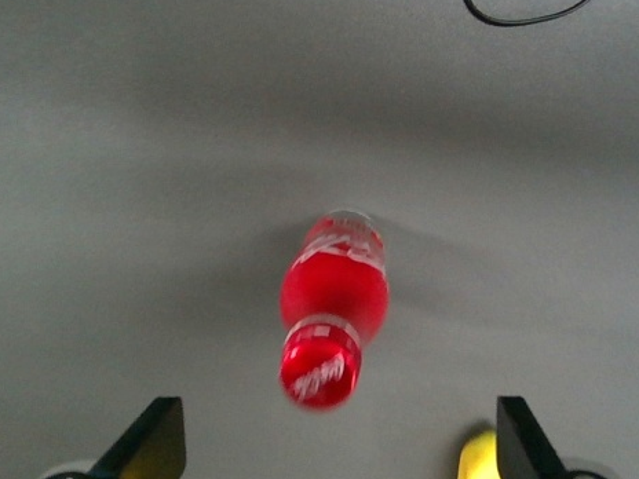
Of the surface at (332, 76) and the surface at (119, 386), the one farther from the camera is the surface at (119, 386).
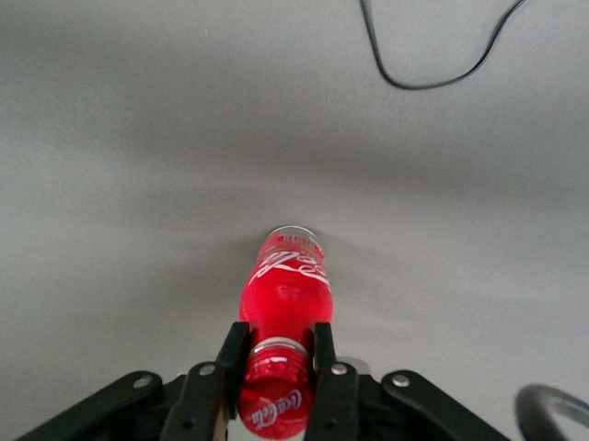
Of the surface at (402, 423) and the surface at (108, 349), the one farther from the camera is the surface at (108, 349).
